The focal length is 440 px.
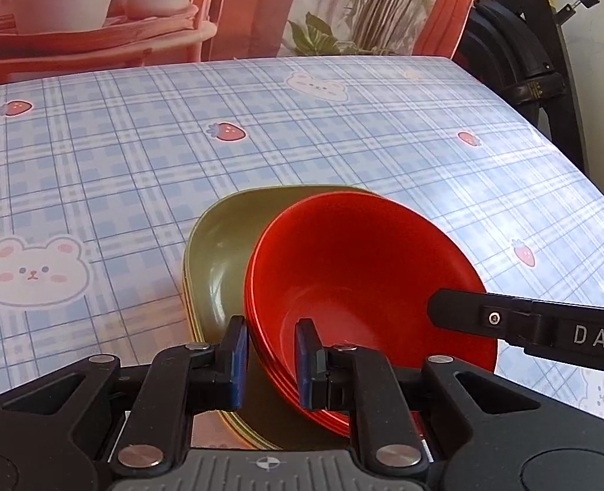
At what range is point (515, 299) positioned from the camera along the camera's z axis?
16.1 centimetres

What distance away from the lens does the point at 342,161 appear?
0.358 metres

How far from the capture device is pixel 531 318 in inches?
6.03

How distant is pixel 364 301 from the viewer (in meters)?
0.219

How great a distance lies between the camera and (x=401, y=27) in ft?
2.321

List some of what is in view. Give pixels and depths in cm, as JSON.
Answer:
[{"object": "exercise bike", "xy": [548, 29], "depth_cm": 70.5}, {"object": "table", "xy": [44, 179], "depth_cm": 25.6}]

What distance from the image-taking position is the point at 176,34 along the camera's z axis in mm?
522

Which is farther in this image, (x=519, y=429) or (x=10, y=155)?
(x=10, y=155)

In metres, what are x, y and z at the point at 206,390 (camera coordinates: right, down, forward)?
(-0.021, 0.033, 0.094)

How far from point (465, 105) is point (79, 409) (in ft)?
1.800

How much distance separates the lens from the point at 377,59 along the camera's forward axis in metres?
0.537

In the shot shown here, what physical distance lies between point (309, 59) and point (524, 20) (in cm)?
59.2

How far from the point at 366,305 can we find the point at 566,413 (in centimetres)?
15.3

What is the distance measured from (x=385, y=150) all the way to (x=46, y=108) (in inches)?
11.74

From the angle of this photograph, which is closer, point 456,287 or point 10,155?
point 456,287

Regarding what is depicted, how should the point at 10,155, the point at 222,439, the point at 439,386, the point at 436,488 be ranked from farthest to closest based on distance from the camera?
1. the point at 10,155
2. the point at 222,439
3. the point at 439,386
4. the point at 436,488

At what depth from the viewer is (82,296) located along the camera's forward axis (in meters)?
0.216

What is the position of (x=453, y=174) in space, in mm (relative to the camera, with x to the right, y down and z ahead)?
(144, -65, 395)
